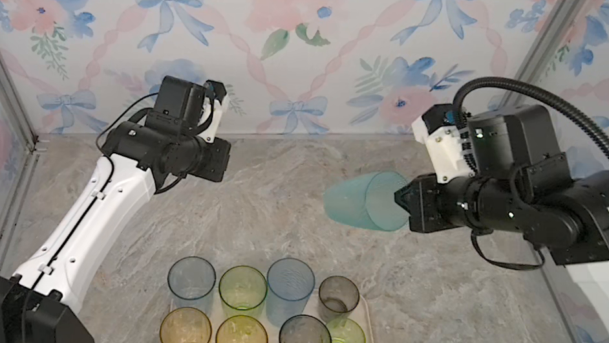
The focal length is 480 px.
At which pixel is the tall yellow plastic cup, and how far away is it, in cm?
(235, 341), 82.3 cm
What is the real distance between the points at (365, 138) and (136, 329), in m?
0.746
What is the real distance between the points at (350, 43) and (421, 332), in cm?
63.1
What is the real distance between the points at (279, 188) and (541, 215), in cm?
73.9
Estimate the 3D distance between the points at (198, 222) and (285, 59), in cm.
42.7
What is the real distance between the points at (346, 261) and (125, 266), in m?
0.464
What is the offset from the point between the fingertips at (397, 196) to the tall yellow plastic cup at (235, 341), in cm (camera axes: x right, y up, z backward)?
-22.6, -24.9, -15.1
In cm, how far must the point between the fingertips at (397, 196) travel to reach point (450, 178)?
10.6
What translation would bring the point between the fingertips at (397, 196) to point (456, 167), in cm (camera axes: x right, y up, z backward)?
3.3, 3.5, 10.4
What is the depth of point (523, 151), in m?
0.455
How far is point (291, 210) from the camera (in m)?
1.105
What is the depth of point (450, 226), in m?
0.579
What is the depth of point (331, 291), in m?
0.945
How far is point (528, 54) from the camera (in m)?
1.095
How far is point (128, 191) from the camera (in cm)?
54.0
